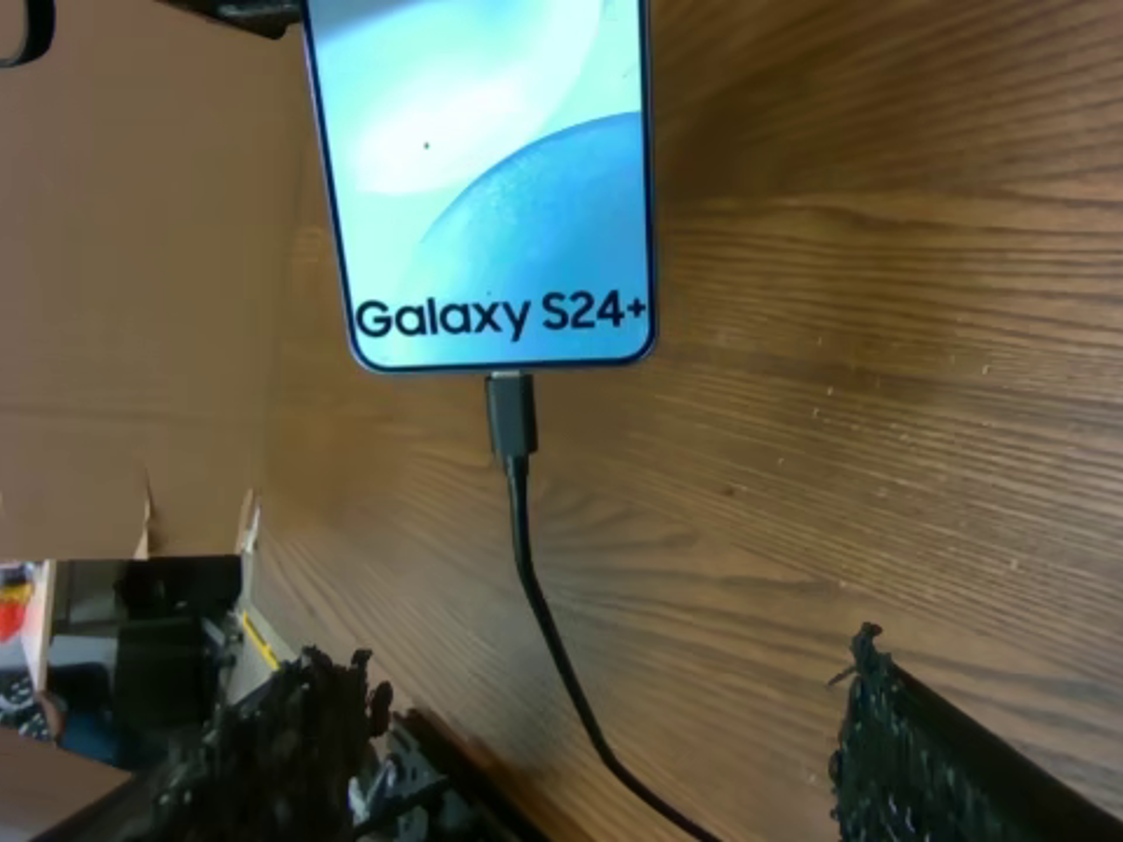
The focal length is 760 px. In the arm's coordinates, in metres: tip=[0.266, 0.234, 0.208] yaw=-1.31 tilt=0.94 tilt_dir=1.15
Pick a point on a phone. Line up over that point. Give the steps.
Phone: pixel (480, 92)
Going straight down, the gripper lands at: (1103, 578)
Error right in the image ≈ -0.065 m
Error up in the image ≈ 0.114 m
Image right, in the arm's axes = (cos(yaw), sin(yaw)) = (cos(-1.31), sin(-1.31)) = (0.258, -0.966)
Image up, in the arm's axes = (-sin(yaw), cos(yaw)) = (0.966, 0.258)
Move = error right × image right + error up × image up = -0.065 × (0.258, -0.966) + 0.114 × (0.966, 0.258) = (0.093, 0.092) m
Target = tip + move = (0.266, 0.234) + (0.093, 0.092) = (0.359, 0.326) m
Length of the move = √(0.093² + 0.092²) = 0.131 m
Lined up already (within 0.02 m)? 0.131 ≥ 0.02, so no
